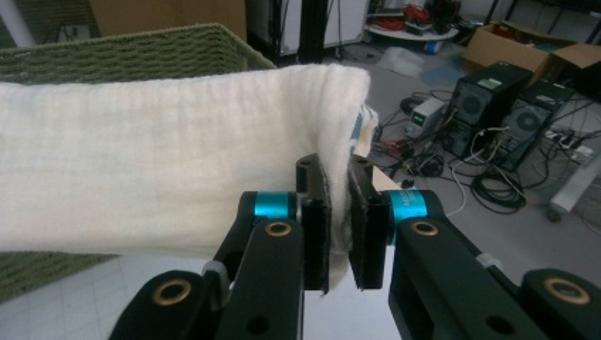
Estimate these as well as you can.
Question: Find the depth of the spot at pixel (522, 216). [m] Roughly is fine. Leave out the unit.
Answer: 1.3

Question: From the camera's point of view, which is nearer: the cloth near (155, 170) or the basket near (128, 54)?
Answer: cloth

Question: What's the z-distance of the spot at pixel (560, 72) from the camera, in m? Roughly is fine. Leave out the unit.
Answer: 2.0

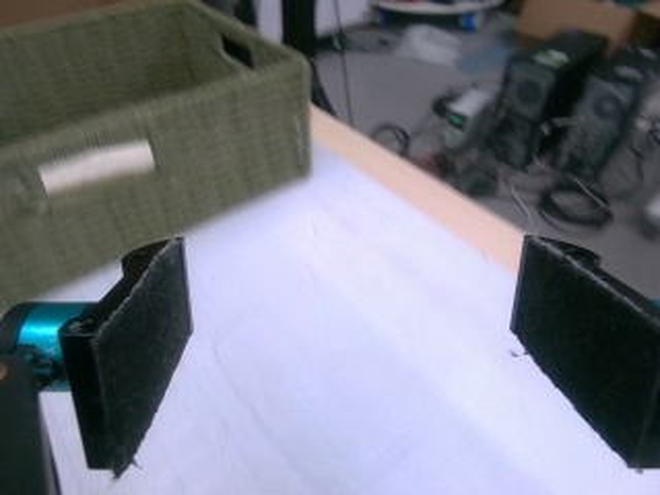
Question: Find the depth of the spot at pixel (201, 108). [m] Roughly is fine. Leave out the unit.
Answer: 0.3

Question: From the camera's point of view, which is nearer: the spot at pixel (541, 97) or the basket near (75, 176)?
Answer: basket near (75, 176)

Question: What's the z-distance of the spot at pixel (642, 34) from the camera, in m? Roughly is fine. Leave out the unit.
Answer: 2.1

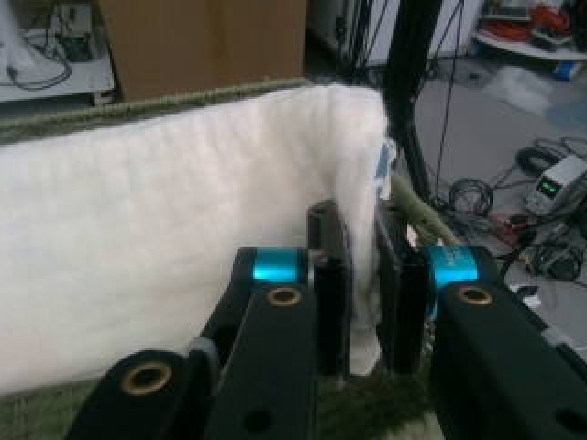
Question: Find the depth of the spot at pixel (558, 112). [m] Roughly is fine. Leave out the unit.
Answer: 1.9

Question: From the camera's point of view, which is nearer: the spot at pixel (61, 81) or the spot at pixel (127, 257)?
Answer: spot at pixel (127, 257)

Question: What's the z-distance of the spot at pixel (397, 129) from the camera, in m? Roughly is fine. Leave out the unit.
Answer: 1.2

